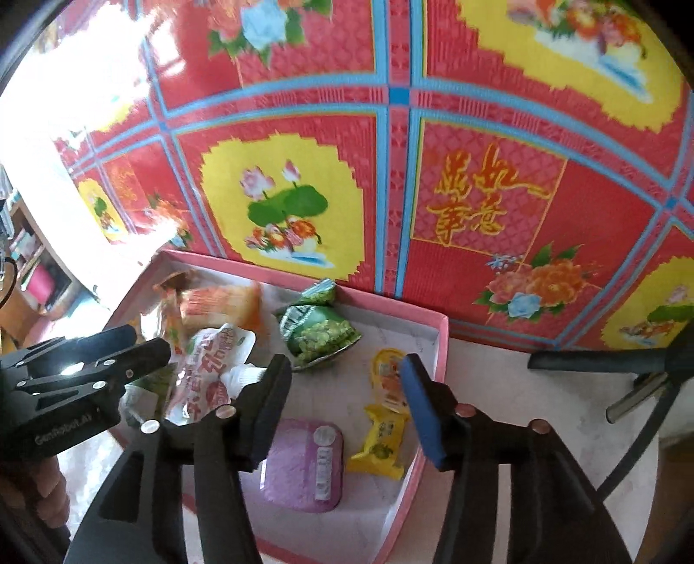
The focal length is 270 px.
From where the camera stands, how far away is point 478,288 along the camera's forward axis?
0.147 meters

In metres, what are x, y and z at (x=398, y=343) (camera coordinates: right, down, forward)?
(0.036, 0.038, 0.184)

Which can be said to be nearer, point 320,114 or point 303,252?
point 320,114

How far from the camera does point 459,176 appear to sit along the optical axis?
0.331 feet

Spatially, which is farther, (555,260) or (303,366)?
(303,366)

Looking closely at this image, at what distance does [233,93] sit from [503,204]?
5.49 inches

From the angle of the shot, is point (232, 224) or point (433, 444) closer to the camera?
point (433, 444)

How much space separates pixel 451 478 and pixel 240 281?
21.8 cm

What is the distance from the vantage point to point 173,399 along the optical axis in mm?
133

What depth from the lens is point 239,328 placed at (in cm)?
16.6

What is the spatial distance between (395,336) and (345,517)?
0.425 ft

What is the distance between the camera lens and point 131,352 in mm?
110

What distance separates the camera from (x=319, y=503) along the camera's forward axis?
4.27 inches

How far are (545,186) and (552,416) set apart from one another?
0.162 metres

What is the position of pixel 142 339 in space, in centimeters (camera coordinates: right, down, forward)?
(-17.9, 4.3, 17.8)

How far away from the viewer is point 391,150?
102 mm

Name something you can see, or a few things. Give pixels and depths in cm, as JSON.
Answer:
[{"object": "purple pack", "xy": [304, 464], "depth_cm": 12.3}]

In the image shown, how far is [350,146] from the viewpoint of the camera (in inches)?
4.22
